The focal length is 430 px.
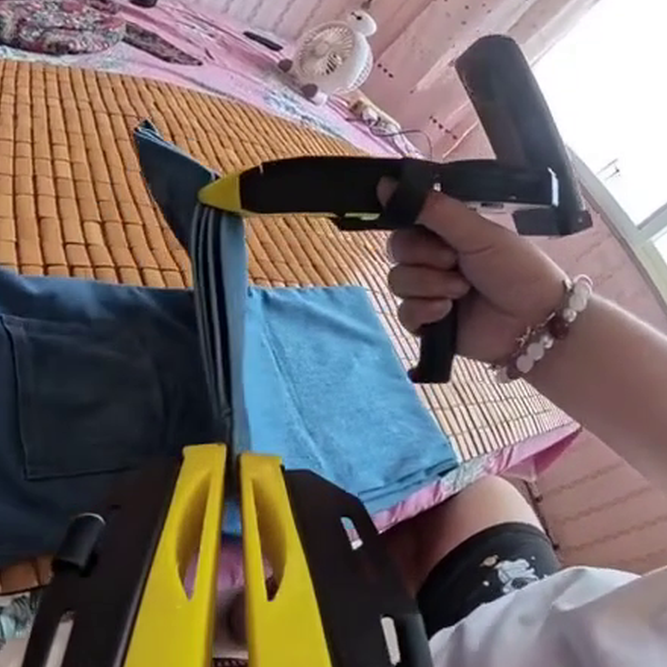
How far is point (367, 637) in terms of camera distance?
0.06 metres

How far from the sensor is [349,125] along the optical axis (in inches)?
53.10

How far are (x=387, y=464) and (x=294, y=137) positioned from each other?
819 millimetres

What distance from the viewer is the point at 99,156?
53.2cm

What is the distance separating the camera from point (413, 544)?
60.6 cm

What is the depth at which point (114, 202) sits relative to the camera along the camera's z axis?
0.49 metres

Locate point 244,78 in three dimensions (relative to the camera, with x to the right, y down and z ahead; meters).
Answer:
(-0.211, -0.736, 1.116)

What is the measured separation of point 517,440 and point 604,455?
1.25 metres

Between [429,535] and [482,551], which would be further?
[429,535]

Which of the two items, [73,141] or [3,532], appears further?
[73,141]

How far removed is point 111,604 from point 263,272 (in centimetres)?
53.6

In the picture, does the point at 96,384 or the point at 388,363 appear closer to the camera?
the point at 96,384

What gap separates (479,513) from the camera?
557 mm

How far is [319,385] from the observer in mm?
481

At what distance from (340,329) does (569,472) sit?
67.33 inches

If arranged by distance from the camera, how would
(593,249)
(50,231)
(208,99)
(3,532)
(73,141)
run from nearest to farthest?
(3,532), (50,231), (73,141), (208,99), (593,249)

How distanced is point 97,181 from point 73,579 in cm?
56.8

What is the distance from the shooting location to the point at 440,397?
25.98 inches

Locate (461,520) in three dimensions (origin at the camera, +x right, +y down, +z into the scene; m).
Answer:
(0.190, 0.251, 0.556)

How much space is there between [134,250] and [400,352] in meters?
0.40

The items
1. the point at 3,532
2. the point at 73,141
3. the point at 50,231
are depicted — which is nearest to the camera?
the point at 3,532

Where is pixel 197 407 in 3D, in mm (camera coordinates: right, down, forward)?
(-119, 62, 358)

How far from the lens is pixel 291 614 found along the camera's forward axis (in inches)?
2.54
